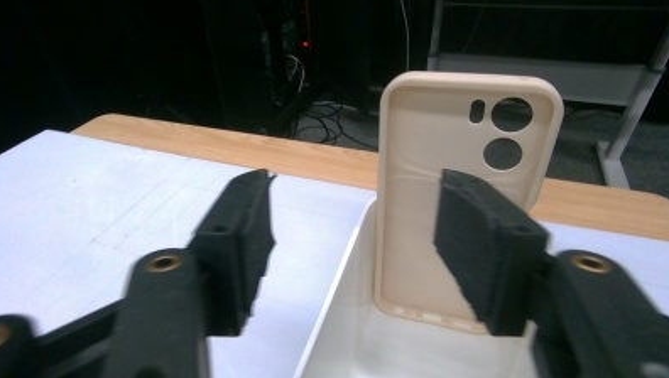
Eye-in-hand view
Q1. Guess how far the long white plastic bin at (x=340, y=348) is from the lens. I need it in millimetres. Number only.
A1. 204

Q2. Assess if the spot at pixel (x=663, y=105) is at a larger distance from the camera than the spot at pixel (x=169, y=144).
A2. yes

Q3. Find the depth of the spot at pixel (x=38, y=206). I need it in millimetres. Number only.
A3. 397

Q4. How far does the camera sit from the spot at pixel (x=70, y=70)? I need it in millimetres. Number only.
A4. 1235

Q5. Let me know the depth of the spot at pixel (x=66, y=270). I need it in millimetres. Number only.
A5. 321

Q6. what is distance of the spot at pixel (x=193, y=260) to the camera
I need it in millimetres. Number only.
A6. 70

Q7. Please compute the straight-line distance between the long white plastic bin at (x=340, y=348) and the spot at pixel (x=663, y=105). I need it in millimetres. Number only.
A7. 2159

Q8. Say the depth of the spot at pixel (x=161, y=88). I need it in millimetres. Number only.
A8. 1480

